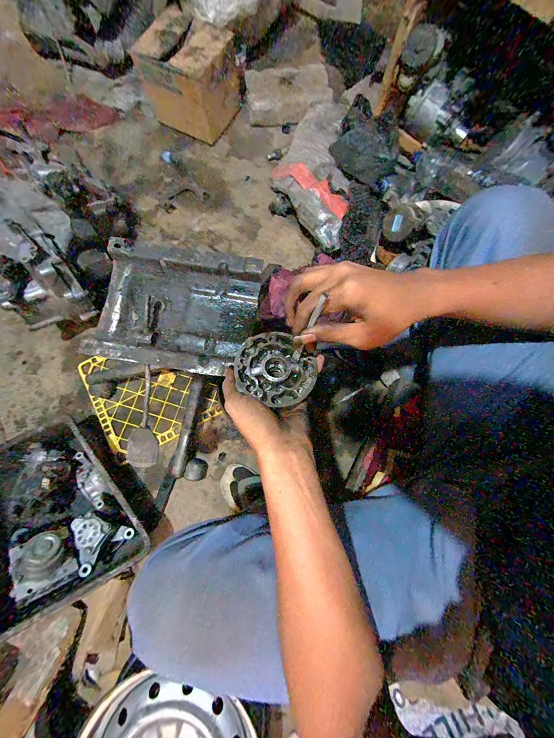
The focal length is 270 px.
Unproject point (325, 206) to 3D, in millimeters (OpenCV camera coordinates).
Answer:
(130, -434, 726)

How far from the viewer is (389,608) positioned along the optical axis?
0.316m

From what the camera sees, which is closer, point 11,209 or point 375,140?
point 11,209

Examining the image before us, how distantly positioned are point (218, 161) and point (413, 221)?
66.0cm

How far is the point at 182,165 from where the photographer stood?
2.915ft

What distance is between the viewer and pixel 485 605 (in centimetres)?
32.2

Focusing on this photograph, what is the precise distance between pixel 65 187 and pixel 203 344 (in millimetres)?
546

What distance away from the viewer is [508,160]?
2.111ft

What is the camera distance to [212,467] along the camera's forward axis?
0.728 meters

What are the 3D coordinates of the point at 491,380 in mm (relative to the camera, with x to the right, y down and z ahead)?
(330, 18, 419)

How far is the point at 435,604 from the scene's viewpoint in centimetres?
32.2

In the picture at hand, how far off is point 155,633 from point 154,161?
45.94 inches

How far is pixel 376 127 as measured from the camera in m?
0.741

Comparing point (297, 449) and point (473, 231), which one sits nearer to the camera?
point (297, 449)

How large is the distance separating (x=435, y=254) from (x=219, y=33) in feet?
2.854

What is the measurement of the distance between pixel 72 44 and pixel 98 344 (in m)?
1.273

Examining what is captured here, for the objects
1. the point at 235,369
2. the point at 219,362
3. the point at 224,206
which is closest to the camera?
the point at 235,369

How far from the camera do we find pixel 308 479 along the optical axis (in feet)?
0.888

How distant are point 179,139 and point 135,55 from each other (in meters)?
0.194

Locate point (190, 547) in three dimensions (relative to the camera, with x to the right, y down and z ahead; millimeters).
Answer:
(-95, 196, 298)

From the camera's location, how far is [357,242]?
76.7cm

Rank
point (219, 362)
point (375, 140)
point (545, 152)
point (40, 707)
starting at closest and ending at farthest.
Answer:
1. point (219, 362)
2. point (40, 707)
3. point (545, 152)
4. point (375, 140)

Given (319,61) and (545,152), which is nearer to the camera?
(545,152)
